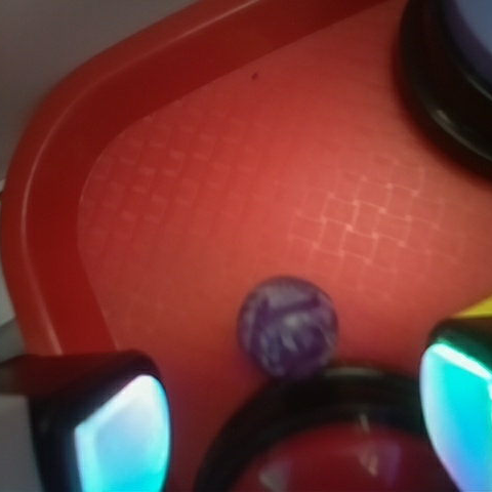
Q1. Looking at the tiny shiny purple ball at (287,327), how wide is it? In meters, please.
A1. About 0.027 meters

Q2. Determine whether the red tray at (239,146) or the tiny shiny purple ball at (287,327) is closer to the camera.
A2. The tiny shiny purple ball

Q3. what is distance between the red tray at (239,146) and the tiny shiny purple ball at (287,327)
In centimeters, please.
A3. About 6.8 centimeters

